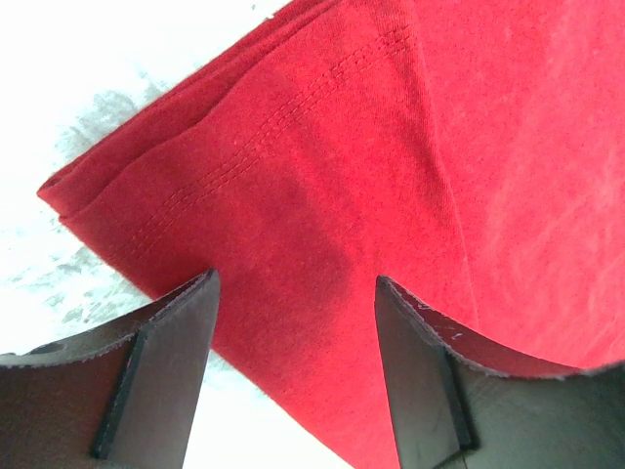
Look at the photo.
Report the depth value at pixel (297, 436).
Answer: 22.5 cm
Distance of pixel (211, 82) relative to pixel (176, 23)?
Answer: 1.9 cm
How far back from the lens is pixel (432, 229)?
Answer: 19.9 cm
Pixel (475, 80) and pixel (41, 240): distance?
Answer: 18.6 cm
